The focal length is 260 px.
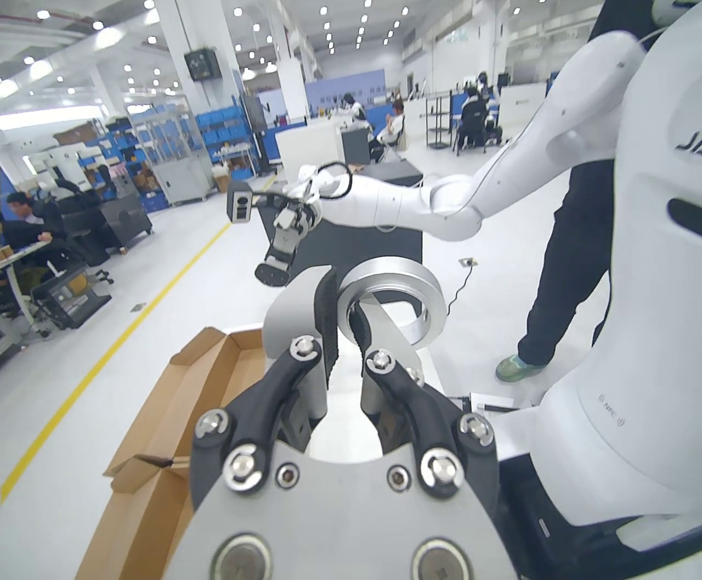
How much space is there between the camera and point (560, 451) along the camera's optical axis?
0.34 m

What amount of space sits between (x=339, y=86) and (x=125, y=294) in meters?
6.24

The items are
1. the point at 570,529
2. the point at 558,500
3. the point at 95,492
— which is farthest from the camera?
the point at 95,492

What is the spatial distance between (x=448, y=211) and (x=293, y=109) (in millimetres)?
7187

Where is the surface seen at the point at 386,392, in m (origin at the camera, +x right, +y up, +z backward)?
(0.014, -0.031, -0.081)

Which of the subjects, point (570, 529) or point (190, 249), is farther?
point (190, 249)

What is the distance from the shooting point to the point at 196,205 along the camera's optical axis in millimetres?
5257

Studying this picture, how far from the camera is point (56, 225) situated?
105.03 inches

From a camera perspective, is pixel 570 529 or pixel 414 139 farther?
pixel 414 139

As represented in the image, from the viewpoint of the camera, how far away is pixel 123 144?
4707mm

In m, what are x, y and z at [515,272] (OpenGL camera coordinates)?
(1.298, 0.158, -1.932)

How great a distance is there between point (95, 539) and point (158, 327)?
77.19 inches

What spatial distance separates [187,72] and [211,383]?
6699 millimetres

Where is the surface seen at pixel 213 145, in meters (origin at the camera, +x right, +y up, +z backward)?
(-2.626, 3.001, -5.168)

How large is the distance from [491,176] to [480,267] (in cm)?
181.5

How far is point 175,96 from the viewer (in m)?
5.23

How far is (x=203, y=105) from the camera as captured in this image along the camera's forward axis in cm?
508.4

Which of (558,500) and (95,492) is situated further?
(95,492)

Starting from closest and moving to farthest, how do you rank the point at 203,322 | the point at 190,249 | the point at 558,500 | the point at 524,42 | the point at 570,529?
1. the point at 558,500
2. the point at 570,529
3. the point at 203,322
4. the point at 190,249
5. the point at 524,42

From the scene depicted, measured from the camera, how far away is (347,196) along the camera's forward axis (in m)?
0.51

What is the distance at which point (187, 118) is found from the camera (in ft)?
15.34

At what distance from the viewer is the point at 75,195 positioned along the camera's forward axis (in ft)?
10.44

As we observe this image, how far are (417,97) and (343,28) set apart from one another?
244.8cm
